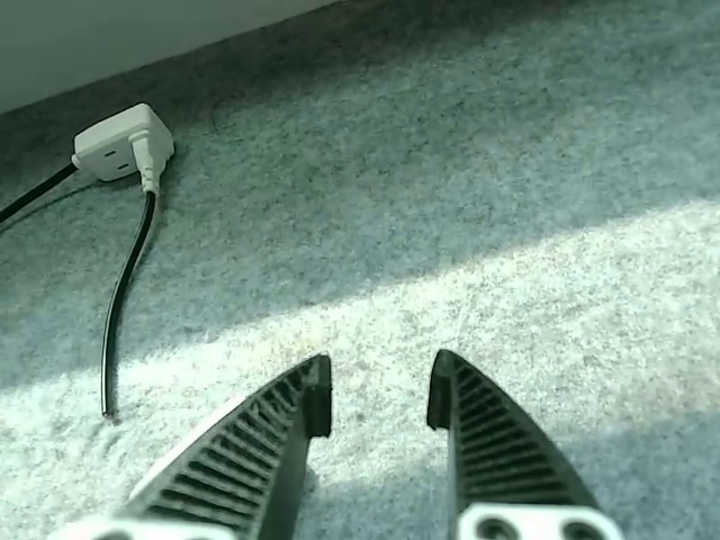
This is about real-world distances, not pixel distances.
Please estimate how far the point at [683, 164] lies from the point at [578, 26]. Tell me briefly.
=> Roughly 4.4 inches.
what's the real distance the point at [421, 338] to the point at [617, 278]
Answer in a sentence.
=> They're about 3.0 inches apart.
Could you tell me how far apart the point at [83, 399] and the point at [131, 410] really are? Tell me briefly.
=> roughly 1.0 inches
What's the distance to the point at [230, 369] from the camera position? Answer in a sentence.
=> I'd estimate 7.9 inches.
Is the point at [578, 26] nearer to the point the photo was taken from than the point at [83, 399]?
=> no
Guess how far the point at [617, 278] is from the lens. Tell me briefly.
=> About 7.4 inches.
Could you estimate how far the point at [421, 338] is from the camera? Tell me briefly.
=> Maybe 7.5 inches.
